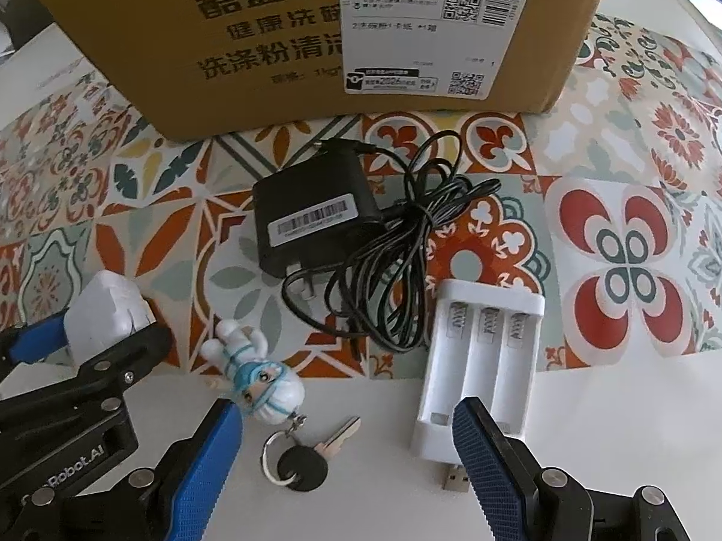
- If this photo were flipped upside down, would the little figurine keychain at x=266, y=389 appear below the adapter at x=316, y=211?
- No
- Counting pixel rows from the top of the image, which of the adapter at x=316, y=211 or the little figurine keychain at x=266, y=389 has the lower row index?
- The adapter
